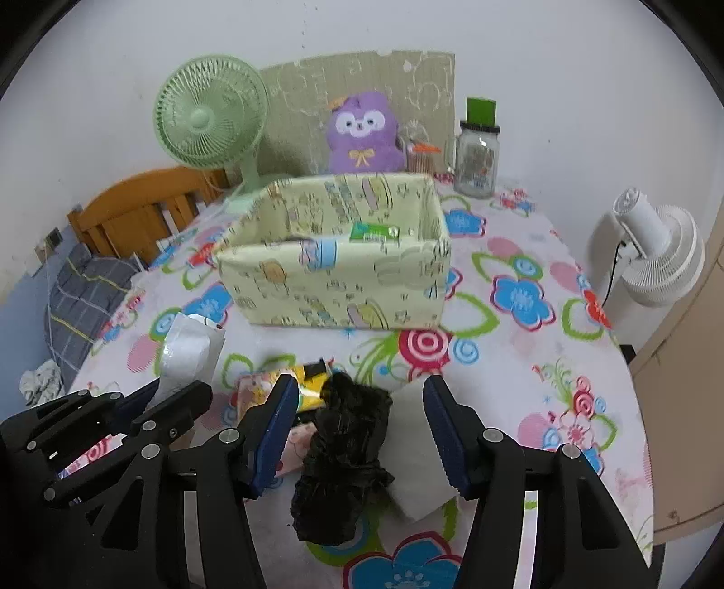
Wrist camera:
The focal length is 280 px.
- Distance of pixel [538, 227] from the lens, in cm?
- It's about 38 cm away.
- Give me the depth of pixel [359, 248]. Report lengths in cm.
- Maybe 19 cm.
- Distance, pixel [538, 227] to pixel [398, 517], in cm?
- About 45 cm, straight-line.
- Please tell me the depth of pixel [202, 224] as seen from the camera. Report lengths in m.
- That's 0.49 m.
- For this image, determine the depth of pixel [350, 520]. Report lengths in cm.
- I'd say 13 cm.
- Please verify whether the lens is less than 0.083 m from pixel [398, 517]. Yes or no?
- no
